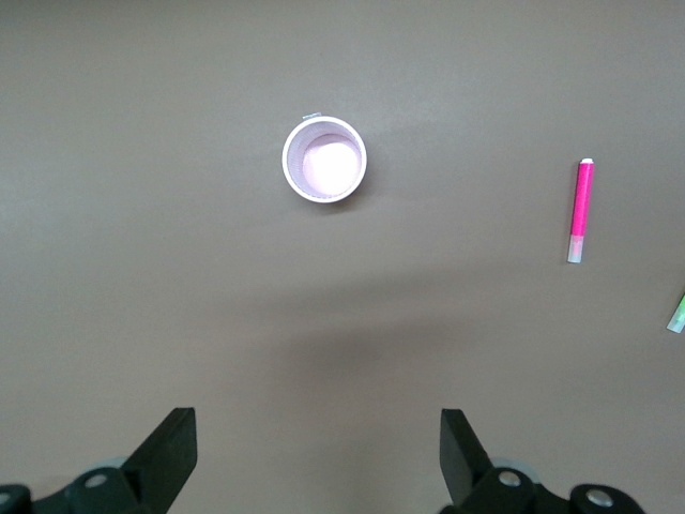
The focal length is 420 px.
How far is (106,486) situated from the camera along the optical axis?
10.2 cm

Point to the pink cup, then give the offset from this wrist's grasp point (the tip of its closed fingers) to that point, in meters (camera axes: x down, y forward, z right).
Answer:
[323,159], offset (-0.186, 0.338, -0.016)

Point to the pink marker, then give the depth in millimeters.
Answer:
(580,212), 518 millimeters

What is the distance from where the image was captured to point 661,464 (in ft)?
1.925

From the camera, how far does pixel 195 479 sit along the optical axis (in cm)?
62.5

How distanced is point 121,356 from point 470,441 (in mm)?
590

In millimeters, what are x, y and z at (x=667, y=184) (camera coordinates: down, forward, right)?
(-97, 519, 406)

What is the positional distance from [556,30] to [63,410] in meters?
0.836

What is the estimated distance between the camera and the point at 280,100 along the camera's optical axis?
0.513 meters

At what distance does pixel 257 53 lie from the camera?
50.3 cm

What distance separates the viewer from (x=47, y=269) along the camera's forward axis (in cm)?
56.5

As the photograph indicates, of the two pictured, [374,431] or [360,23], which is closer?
[360,23]

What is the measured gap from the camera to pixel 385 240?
54.1 cm

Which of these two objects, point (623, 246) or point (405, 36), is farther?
point (623, 246)

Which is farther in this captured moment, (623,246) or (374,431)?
(374,431)

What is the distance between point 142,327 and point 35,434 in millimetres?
249

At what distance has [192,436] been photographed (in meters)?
0.148

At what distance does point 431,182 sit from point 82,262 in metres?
0.480

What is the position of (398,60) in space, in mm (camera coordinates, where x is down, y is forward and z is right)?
(-243, 499, 64)
